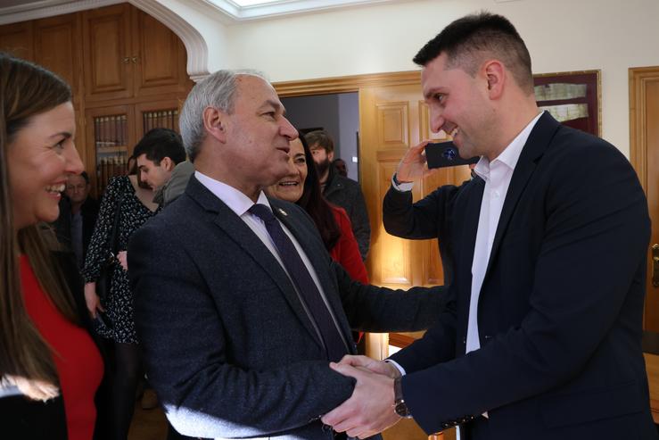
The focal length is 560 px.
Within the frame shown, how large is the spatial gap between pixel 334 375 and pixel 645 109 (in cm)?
348

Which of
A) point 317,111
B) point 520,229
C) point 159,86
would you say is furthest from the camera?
point 317,111

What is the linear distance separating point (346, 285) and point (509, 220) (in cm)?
72

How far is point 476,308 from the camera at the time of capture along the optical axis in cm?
122

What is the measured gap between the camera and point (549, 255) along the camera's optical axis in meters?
1.03

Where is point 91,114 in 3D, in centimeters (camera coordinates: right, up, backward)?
(-210, 93, -496)

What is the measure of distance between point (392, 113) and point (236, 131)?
3042 millimetres

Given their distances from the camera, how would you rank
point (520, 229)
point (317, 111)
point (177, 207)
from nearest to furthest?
point (520, 229) → point (177, 207) → point (317, 111)

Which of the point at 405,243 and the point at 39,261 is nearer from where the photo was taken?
the point at 39,261

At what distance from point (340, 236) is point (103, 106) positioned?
3.41m

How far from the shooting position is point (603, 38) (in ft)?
12.3

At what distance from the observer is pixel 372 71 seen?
4.26 m

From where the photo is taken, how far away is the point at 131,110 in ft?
15.8

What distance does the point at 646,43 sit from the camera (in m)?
3.70

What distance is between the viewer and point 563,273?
101 cm

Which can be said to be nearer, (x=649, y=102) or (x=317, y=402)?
(x=317, y=402)

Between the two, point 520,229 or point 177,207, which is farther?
point 177,207

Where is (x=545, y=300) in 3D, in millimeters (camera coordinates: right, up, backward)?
(395, -147, -1028)

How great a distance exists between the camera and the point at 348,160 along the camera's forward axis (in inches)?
249

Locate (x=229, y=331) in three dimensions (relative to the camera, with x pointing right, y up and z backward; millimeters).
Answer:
(-215, -240, -1209)

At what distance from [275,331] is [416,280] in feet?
10.4

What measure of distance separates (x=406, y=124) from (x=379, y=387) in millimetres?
3254

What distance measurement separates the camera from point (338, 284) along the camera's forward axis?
1.74 metres
